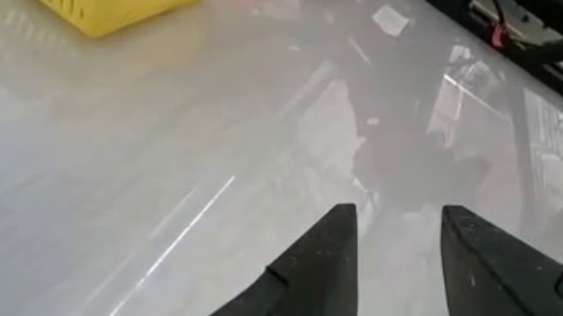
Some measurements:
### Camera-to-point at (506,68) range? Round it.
Around 25 inches.

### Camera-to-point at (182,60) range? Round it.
Around 13 inches.

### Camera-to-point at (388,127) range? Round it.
Around 16 inches.

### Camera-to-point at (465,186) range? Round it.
Around 15 inches.

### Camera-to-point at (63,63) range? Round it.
Around 12 inches.

